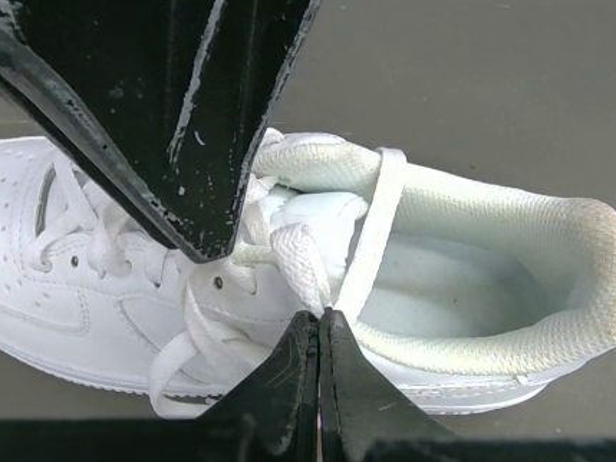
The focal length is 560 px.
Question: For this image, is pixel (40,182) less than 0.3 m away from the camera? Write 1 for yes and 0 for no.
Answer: 1

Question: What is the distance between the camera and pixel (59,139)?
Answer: 0.117 m

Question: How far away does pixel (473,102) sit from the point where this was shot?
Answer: 0.295 m

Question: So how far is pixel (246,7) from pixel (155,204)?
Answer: 0.047 m

